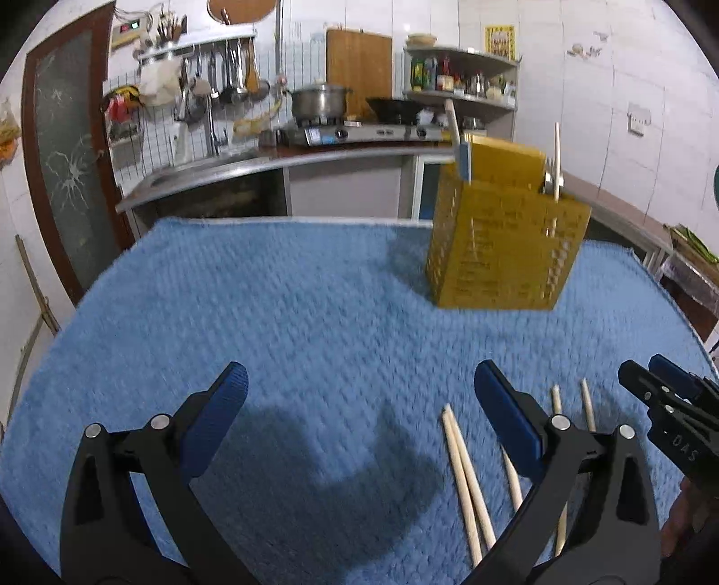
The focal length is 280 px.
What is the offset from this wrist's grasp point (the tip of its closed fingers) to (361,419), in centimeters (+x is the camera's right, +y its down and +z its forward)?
(0.2, 5.6, 4.5)

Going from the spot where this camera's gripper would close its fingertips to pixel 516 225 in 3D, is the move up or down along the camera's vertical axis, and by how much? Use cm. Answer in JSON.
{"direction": "up", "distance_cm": 8.9}

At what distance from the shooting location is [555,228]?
20.9cm

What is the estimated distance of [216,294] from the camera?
0.277 meters

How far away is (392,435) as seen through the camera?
0.166m

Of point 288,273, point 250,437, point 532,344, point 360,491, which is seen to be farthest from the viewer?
point 288,273

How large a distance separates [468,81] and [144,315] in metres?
1.898

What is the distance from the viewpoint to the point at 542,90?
42.25 inches

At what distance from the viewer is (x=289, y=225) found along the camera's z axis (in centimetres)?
41.4

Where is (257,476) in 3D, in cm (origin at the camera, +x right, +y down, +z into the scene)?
(-6.4, 11.9, 13.7)

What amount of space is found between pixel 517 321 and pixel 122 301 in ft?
1.511

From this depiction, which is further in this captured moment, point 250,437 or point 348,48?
point 348,48

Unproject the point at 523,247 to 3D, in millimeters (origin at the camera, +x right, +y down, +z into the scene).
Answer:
(152, -37, 224)

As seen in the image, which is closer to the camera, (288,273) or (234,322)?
(234,322)

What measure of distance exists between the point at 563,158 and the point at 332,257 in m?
1.653

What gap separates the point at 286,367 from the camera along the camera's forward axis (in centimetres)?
20.9

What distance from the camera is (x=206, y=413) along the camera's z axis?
7.2cm

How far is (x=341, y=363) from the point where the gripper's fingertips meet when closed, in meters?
0.089

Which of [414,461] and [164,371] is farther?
[164,371]

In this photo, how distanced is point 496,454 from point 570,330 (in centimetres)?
18.0

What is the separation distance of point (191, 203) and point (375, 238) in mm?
802

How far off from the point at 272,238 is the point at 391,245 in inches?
6.53

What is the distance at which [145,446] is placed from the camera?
48mm

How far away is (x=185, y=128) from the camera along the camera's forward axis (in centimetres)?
97.4

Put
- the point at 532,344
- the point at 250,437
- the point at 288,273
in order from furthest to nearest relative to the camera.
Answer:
the point at 288,273 > the point at 532,344 > the point at 250,437

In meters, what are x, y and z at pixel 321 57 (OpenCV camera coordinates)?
(-0.205, -1.247, 1.119)

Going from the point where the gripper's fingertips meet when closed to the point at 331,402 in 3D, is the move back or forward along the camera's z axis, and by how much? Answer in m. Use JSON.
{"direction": "forward", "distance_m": 0.056}
